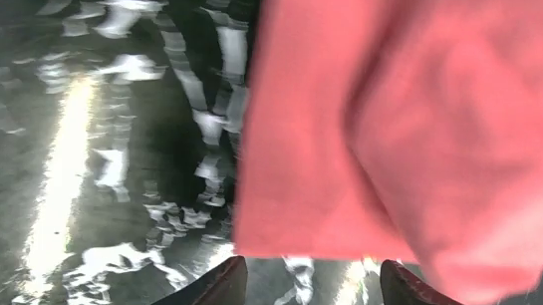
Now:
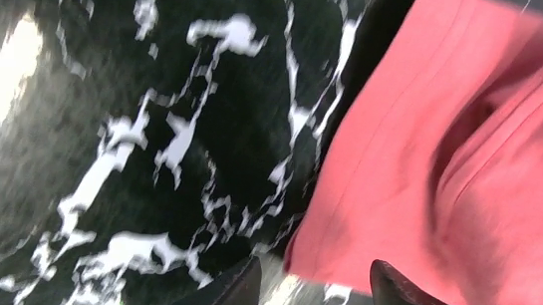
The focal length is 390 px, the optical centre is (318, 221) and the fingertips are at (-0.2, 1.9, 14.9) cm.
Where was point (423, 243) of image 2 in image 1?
[362, 201]
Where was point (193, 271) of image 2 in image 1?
[160, 266]
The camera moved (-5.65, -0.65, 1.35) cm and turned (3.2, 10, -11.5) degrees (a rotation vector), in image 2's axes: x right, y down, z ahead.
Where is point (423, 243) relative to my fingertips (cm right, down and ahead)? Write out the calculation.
In image 1: (362, 201)
Lens distortion: small
Without the rotation = (362, 201) rotated by (-3.2, -10, 11.5) degrees = (295, 225)
Shift in x = 295 - 423 = -128 px
Pixels from centre = 295 - 318 = -23 px
Depth = (focal length × move right - pixels from centre × move ahead) / shift = (390 × (-5.65) - (-23) × 1.35) / (-128) = (-2203.5 - (-31.05)) / (-128) = -2172.45 / (-128) = 17.0 cm
Right of the camera = (x - centre x) × depth / focal length = (423 - 318) × 17.0 / 390 = 4.6 cm
Down from the camera = (y - centre y) × depth / focal length = (243 - 221) × 17.0 / 390 = 1.0 cm
Offset = (right, down, depth) - fingertips = (4.6, 1.0, 17.0) - (-0.2, 1.9, 14.9) = (4.8, -0.9, 2.1) cm
Between the fingers? no
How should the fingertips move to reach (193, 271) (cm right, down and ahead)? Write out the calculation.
In image 1: (160, 266)
Lens distortion: small
Without the rotation = (160, 266) rotated by (-3.2, -10, 11.5) degrees = (64, 250)
Shift in x = 64 - 193 = -129 px
Pixels from centre = 64 - 318 = -254 px
Depth = (focal length × move right - pixels from centre × move ahead) / shift = (390 × (-5.65) - (-254) × 1.35) / (-129) = (-2203.5 - (-342.9)) / (-129) = -1860.6 / (-129) = 14.4 cm
Right of the camera = (x - centre x) × depth / focal length = (193 - 318) × 14.4 / 390 = -4.6 cm
Down from the camera = (y - centre y) × depth / focal length = (271 - 221) × 14.4 / 390 = 1.8 cm
Offset = (right, down, depth) - fingertips = (-4.6, 1.8, 14.4) - (-0.2, 1.9, 14.9) = (-4.4, -0.1, -0.5) cm
Between the fingers? maybe
